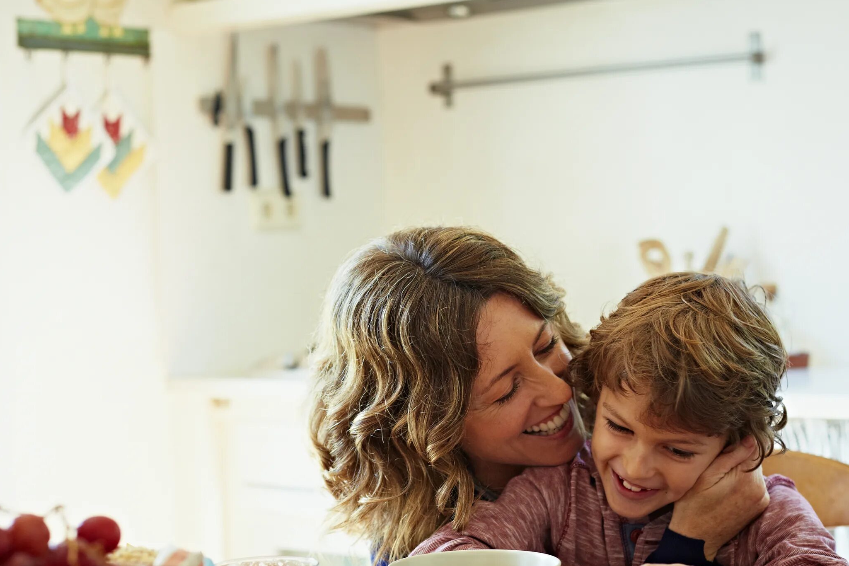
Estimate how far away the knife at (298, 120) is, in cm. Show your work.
Edges: (294, 64), (301, 178)
Actual size across the line of sight ≈ 28.8 cm
Apparent size = √((301 − 294)² + (178 − 64)²) = 114 px
Focal length ≈ 1270 px
Depth = focal length × actual size / apparent size = 1270 × 28.8 / 114 = 320.8 cm
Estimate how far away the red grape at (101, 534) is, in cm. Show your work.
Edges: (79, 525), (117, 546)
Actual size across the line of sight ≈ 3.1 cm
Apparent size = √((117 − 79)² + (546 − 525)²) = 43 px
Depth = focal length × actual size / apparent size = 1270 × 3.1 / 43 = 91.6 cm
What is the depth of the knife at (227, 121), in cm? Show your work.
Edges: (234, 34), (223, 191)
Actual size across the line of sight ≈ 37.4 cm
Apparent size = √((234 − 223)² + (191 − 34)²) = 157 px
Depth = focal length × actual size / apparent size = 1270 × 37.4 / 157 = 302.5 cm
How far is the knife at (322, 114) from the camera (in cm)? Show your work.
Edges: (324, 48), (323, 197)
Actual size across the line of sight ≈ 37.9 cm
Apparent size = √((324 − 323)² + (197 − 48)²) = 149 px
Depth = focal length × actual size / apparent size = 1270 × 37.9 / 149 = 323.0 cm
